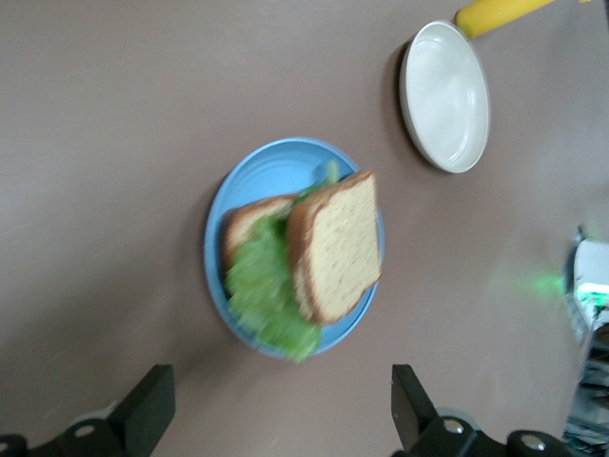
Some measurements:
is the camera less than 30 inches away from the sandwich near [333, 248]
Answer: yes
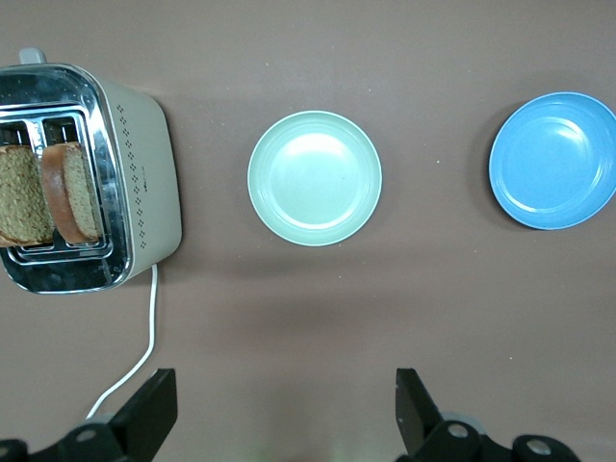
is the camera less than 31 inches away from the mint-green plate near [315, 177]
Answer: yes
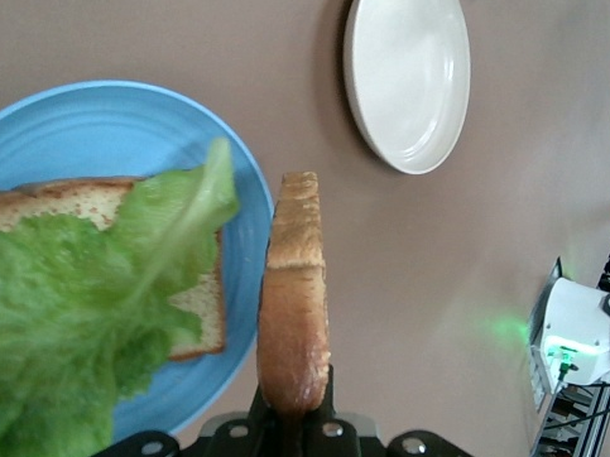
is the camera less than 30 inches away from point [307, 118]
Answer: yes
